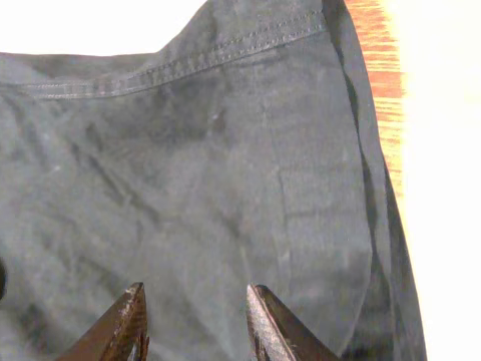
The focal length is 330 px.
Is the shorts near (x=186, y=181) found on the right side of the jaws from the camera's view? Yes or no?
no
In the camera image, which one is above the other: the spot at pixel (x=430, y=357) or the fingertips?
the fingertips
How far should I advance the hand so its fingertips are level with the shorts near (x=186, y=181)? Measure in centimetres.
roughly 13.1 cm
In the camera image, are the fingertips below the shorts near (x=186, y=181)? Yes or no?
yes
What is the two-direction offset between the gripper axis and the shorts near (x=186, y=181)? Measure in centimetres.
left 1.3 cm and down 2.3 cm
